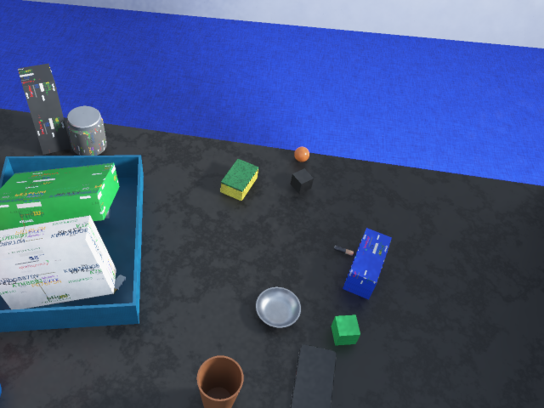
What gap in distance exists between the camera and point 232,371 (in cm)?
96.4

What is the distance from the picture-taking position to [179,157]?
4.562 feet

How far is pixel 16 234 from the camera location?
3.246 feet

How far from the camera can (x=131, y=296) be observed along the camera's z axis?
1122 mm

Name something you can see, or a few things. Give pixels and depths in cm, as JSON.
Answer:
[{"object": "block", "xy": [345, 330], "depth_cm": 108.2}, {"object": "sponge", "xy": [239, 179], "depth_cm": 131.1}, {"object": "box", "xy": [58, 195], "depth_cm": 103.8}]

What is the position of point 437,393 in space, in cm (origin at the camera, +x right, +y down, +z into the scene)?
(32.6, 37.3, 106.6)

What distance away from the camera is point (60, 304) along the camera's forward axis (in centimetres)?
109.2

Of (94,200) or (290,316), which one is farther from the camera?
(290,316)

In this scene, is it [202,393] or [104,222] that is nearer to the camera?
[202,393]

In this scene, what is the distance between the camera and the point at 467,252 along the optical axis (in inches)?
51.11

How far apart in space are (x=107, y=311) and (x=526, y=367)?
0.86 meters

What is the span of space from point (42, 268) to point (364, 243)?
25.86 inches

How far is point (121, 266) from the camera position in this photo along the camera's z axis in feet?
3.82

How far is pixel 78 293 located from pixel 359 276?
1.865 ft

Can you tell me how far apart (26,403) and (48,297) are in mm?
194

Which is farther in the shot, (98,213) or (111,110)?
(111,110)

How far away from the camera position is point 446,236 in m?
1.32

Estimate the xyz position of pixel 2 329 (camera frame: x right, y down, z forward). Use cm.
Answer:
(-51.8, 24.1, 103.8)
